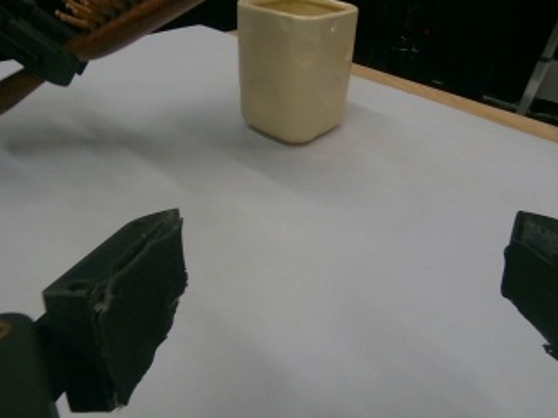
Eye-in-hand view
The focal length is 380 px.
Question: Hey, which is nearer the camera, the point at [74, 143] or the point at [339, 335]? Answer in a sentence.
Answer: It's the point at [339, 335].

Question: Okay, how far behind the point at [342, 382] does the point at [264, 314] sit? [cm] Tell me briefly.
Answer: Approximately 3.0 cm.

Question: How far from the camera would you say the point at [253, 265] is? [cm] Tell me briefly.
Answer: About 23.3 cm.

Question: Based on this photo, what's the distance between the point at [543, 368] and the point at [339, 335]? [cm] Tell me briefly.
Answer: roughly 10.4 cm

Question: How far is the point at [86, 141] to the point at [253, 265]? [cm] Answer in a sentence.
Answer: My estimate is 21.0 cm.

Question: What's the front-to-back distance from the point at [543, 368] to the point at [86, 141], relative to the camera? [cm] Tell me briefly.
Answer: Around 16.2 cm deeper.

